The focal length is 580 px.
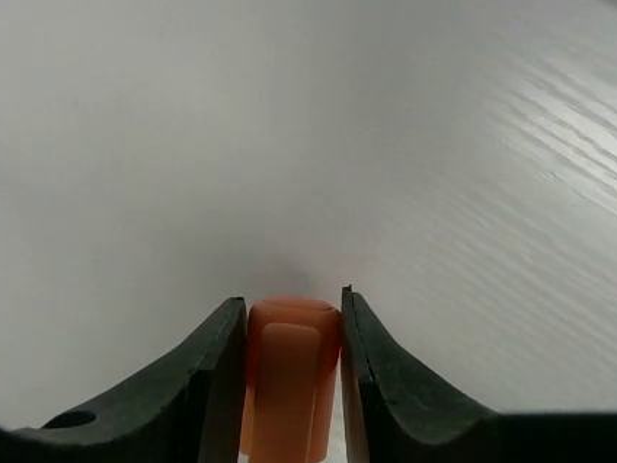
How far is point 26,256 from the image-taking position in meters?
0.202

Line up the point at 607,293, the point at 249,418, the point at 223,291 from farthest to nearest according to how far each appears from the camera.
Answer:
the point at 223,291 → the point at 607,293 → the point at 249,418

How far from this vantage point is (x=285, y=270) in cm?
18.7

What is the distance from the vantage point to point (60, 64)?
0.196 m

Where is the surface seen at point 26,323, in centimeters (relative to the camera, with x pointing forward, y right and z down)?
(20.4, -10.0, 3.3)

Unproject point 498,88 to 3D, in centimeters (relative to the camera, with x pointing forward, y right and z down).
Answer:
(17.3, 5.7, -4.3)

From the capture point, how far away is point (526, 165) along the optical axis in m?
0.172

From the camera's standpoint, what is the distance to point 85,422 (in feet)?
0.233

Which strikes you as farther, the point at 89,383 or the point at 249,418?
the point at 89,383

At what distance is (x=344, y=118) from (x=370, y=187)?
23 mm

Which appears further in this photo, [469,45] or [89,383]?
[89,383]

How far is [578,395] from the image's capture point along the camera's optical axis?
0.174m

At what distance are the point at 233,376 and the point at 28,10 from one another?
0.511 ft

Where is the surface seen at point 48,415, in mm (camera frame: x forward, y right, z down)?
(205, -93, 66)

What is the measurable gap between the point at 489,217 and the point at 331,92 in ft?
0.206

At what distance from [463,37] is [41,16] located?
14.1 centimetres

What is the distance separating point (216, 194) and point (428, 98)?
0.074 m

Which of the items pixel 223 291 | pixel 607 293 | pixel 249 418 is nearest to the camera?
pixel 249 418

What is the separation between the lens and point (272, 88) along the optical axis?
0.184 metres

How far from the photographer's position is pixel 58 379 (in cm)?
20.3

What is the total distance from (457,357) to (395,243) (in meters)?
0.041

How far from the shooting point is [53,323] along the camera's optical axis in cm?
20.2

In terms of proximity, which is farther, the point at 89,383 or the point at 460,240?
the point at 89,383
